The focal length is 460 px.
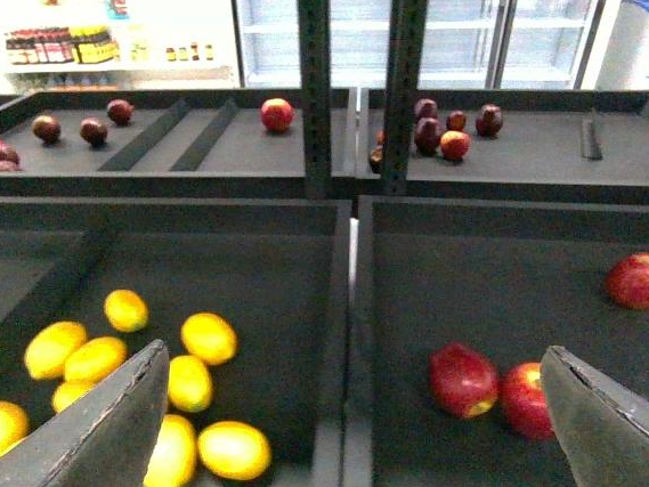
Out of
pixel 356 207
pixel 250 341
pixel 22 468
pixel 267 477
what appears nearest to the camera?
pixel 22 468

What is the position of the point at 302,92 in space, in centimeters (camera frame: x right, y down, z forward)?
(-3.9, -26.7, 81.5)

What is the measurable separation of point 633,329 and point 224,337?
0.611 metres

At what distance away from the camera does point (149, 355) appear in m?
0.090

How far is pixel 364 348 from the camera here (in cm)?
54.4

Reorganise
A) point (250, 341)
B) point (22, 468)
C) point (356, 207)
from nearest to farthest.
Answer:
1. point (22, 468)
2. point (250, 341)
3. point (356, 207)

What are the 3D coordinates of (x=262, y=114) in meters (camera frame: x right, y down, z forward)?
(-0.193, -0.402, 1.427)

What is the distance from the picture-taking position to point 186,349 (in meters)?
0.649

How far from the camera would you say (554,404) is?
96mm

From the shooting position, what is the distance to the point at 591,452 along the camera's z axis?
0.084 meters

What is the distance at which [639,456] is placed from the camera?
0.242ft

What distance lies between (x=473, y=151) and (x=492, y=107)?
18.6cm

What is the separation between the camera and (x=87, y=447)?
0.069 metres

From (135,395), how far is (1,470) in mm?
23

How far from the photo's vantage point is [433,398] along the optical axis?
561 mm

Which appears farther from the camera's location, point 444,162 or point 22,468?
point 444,162

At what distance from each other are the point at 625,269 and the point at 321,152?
54.8 centimetres

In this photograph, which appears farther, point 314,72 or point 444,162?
point 444,162

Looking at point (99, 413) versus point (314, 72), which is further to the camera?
point (314, 72)

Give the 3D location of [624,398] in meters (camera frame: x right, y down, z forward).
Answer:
(0.054, 0.028, 0.080)

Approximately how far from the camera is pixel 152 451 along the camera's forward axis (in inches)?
3.55
